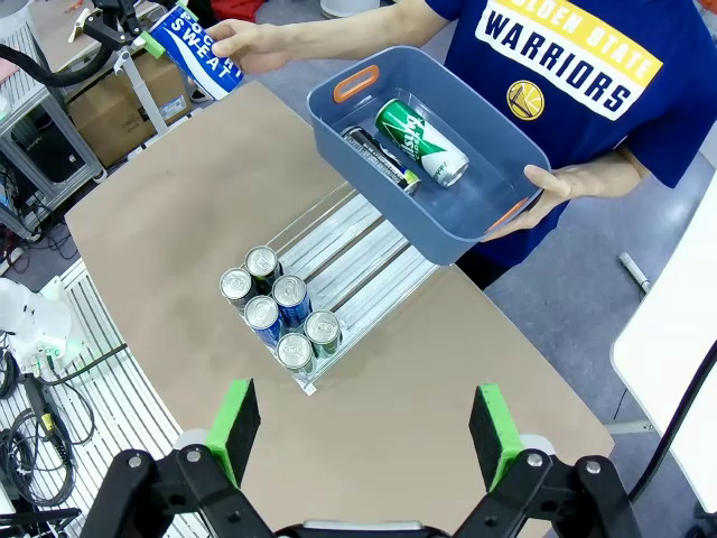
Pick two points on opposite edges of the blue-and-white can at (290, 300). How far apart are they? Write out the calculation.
Physical size ≈ 4.7 cm
Endpoints: (279, 306), (307, 293)
Size in pixels = √((307 − 279)² + (306 − 293)²) = 31 px
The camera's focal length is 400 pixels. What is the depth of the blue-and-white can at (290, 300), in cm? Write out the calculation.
Distance = focal length × physical size / size in pixels = 400 × 4.7 / 31 = 60.6 cm
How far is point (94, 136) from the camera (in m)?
1.606
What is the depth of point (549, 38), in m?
0.429
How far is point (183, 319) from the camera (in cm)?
71.8
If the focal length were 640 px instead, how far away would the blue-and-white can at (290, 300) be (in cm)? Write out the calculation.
Distance = focal length × physical size / size in pixels = 640 × 4.7 / 31 = 97.0 cm
